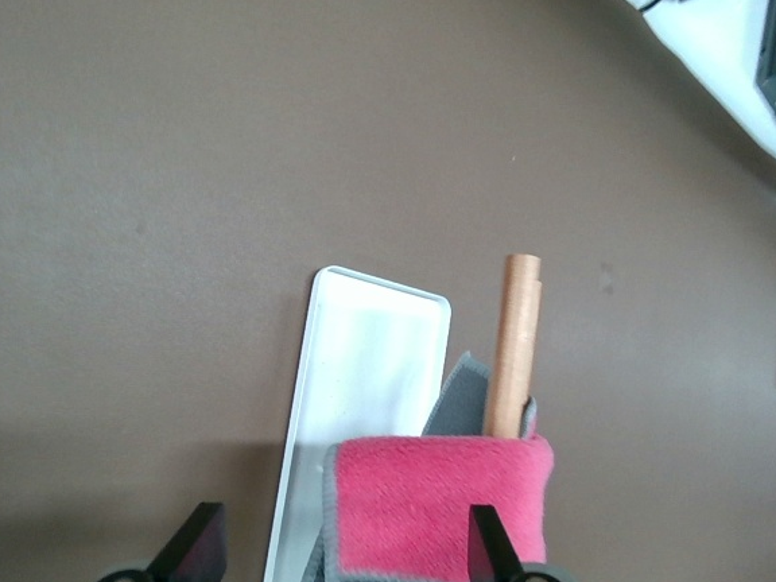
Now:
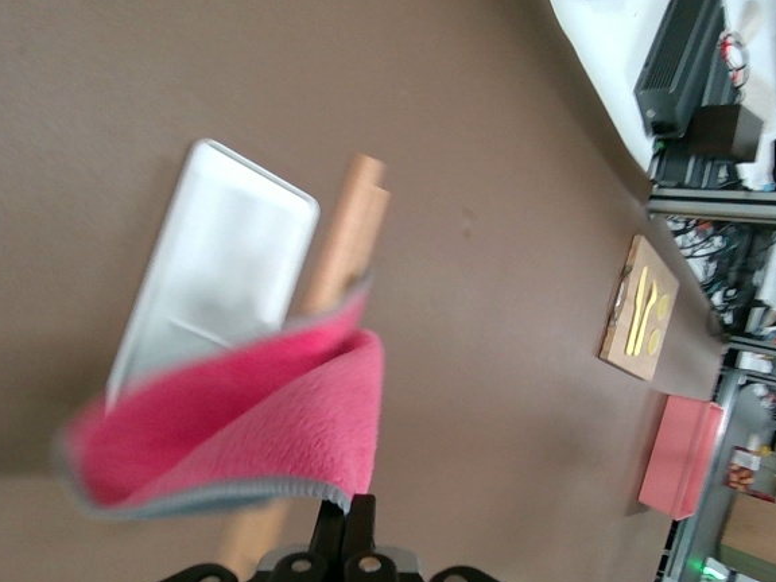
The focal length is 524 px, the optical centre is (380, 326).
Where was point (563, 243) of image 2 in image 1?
[715, 270]
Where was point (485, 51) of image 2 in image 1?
[588, 91]
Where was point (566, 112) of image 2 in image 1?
[687, 128]
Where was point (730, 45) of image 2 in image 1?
out of view
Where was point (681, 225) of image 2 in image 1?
out of view
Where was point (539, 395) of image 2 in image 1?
[727, 450]
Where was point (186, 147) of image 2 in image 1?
[308, 279]
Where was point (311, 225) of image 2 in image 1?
[445, 325]
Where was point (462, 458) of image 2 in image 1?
[657, 546]
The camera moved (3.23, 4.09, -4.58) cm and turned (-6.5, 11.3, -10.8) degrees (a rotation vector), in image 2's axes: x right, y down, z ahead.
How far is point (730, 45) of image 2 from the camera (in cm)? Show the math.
In image 1: out of view, so can't triangulate
Depth by eye: about 94.3 cm
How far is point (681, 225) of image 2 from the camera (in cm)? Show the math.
In image 1: out of view, so can't triangulate
Depth by eye: about 114.0 cm
